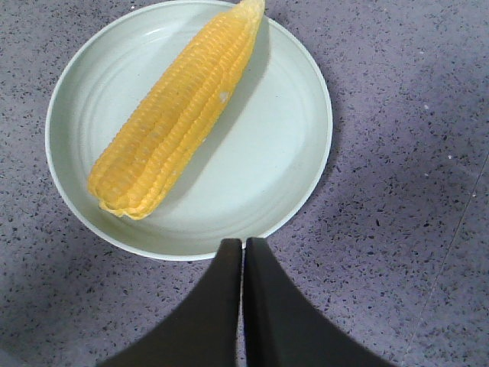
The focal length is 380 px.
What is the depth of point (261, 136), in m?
0.28
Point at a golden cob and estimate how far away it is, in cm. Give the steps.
Pixel: (147, 157)
Edges: (155, 83), (212, 126)
Size in pixels = √((212 - 155)² + (126 - 83)²) = 71 px
Physical size ≈ 4.5 cm
Distance = focal length · physical size / size in pixels = 380 · 4.5 / 71 = 24.1 cm
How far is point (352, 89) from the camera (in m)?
0.30
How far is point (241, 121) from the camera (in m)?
0.28
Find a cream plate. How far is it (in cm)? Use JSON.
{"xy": [257, 167], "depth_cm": 27.1}
